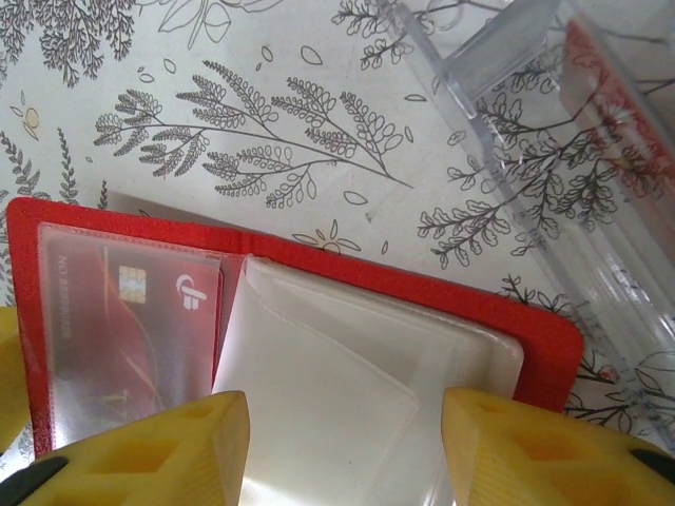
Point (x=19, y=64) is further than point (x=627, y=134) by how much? 72 mm
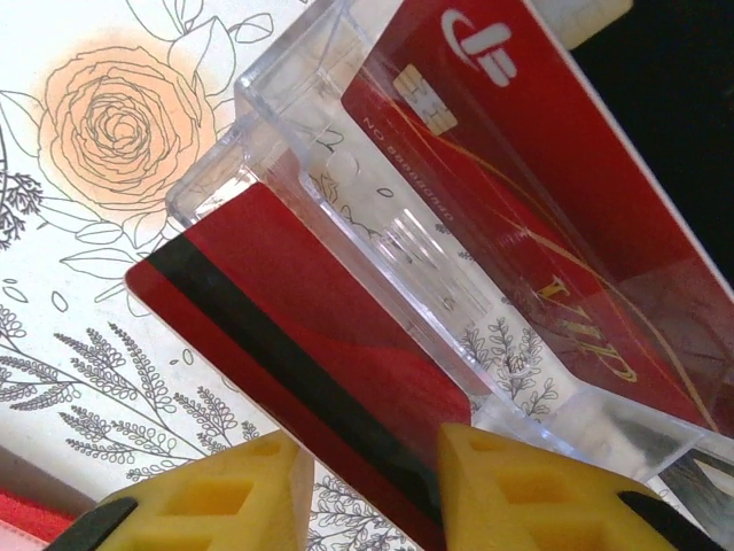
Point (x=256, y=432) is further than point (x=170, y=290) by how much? 57 mm
